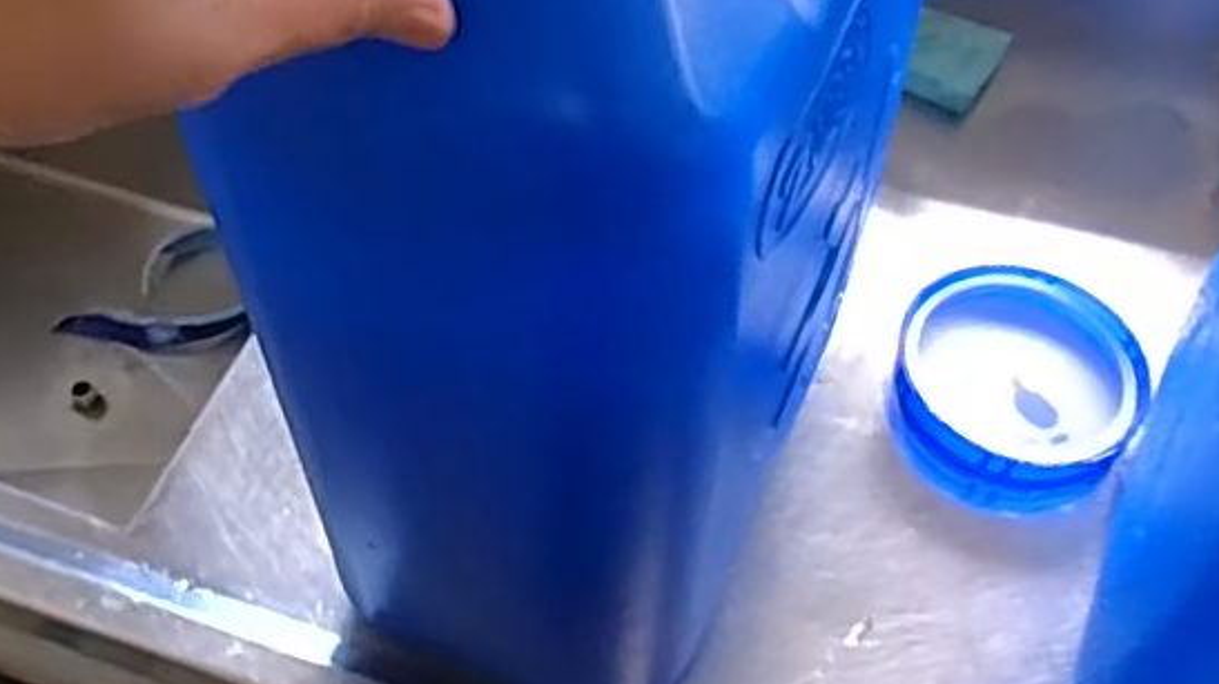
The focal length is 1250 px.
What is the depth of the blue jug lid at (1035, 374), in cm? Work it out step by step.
Endpoints: (889, 389), (1149, 389)
Physical span ≈ 13.7 cm
Span in the image = 1149 - 889 = 260 px
Depth = focal length × physical span / span in the image = 1250 × 13.7 / 260 = 65.9 cm
